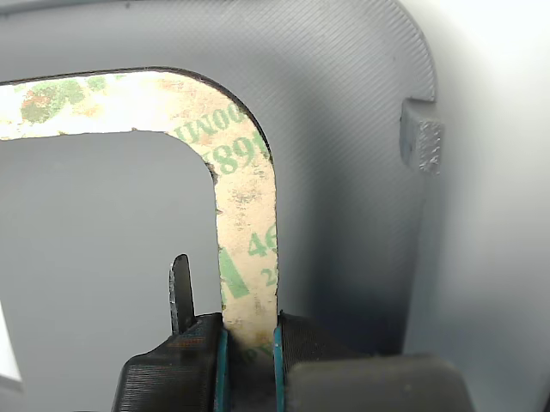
Prompt: Which object, point (490, 165) or point (126, 55), has more distance to the camera?
Response: Point (490, 165).

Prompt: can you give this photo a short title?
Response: gripper holding a curved strip

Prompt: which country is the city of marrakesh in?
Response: morocco

Prompt: How far is point (340, 170) from where the picture was taken? Report lengths in cm.
Response: 15.4 centimeters.

Prompt: Can you tell how far the point seen at (344, 112) is from the camera? Report lengths in cm.
Response: 14.7 centimeters.

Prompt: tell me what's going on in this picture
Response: a dark gripper holds a curved strip with a pale, green-printed backing in front of a grey textured plastic surface.

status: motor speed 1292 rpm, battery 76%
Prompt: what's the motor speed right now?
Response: 1292 rpm

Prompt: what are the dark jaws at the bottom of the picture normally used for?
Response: they're used for gripping and holding things.

